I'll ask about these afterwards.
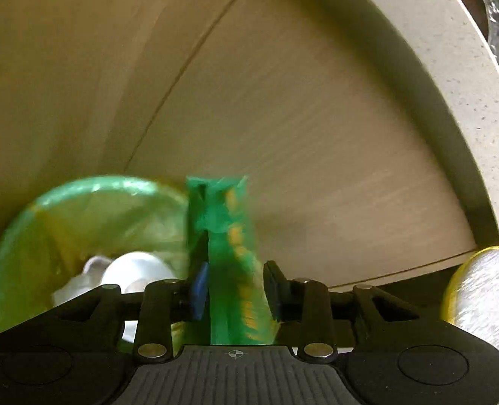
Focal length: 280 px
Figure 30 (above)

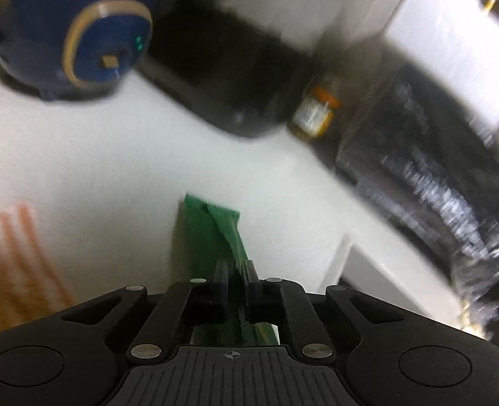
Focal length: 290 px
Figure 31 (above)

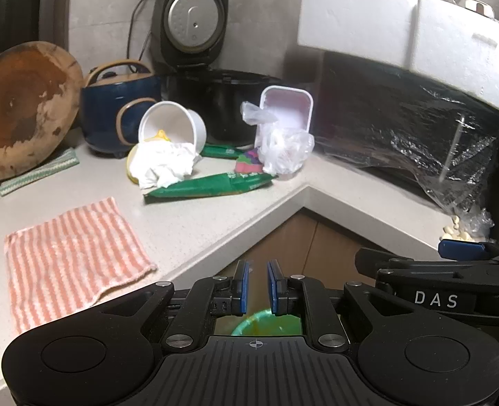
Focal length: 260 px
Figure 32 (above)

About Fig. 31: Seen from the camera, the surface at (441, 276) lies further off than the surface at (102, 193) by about 25.6 cm.
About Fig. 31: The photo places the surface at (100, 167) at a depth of 26.0 cm.
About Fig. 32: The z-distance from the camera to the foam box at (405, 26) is 36.0 cm.
